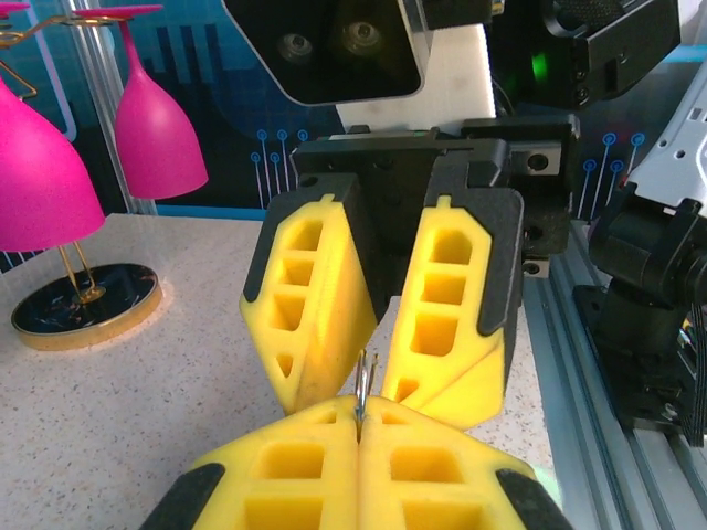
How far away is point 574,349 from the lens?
0.414 metres

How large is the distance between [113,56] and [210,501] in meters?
0.848

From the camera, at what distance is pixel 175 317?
492 millimetres

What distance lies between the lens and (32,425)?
0.362 metres

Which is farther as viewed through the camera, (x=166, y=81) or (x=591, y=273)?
(x=166, y=81)

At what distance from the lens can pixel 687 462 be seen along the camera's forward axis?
304 millimetres

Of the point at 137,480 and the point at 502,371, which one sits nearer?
the point at 502,371

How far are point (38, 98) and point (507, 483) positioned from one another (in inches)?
32.03

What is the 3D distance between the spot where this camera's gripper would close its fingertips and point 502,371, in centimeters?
3.4

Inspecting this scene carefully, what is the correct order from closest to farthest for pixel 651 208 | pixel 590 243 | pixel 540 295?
pixel 651 208, pixel 590 243, pixel 540 295

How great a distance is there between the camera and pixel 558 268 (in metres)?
0.545

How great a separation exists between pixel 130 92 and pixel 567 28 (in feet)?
1.231

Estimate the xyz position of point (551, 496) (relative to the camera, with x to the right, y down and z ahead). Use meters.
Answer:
(0.133, 0.156, 0.286)

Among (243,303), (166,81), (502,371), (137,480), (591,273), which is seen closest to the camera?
(502,371)

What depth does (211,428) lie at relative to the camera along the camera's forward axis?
351mm

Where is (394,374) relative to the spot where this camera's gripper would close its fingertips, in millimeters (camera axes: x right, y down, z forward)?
(8, -9, 6)

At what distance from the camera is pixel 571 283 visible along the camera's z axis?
0.516m

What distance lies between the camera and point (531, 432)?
33.2cm

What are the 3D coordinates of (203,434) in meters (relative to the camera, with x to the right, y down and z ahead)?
(-0.121, 0.137, 0.345)

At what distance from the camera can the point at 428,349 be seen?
106mm

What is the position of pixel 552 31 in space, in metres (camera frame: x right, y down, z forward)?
(0.090, -0.105, 0.192)

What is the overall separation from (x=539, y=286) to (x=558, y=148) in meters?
0.427

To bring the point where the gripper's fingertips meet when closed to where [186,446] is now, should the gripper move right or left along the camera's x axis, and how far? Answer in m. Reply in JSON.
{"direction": "left", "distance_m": 0.133}

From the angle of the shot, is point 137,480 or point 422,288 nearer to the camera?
point 422,288

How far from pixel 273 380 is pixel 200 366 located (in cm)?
34.1

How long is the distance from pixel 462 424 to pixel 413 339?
0.023 meters

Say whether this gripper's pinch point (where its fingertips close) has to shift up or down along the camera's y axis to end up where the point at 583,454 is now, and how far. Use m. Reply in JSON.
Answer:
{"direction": "down", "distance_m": 0.108}
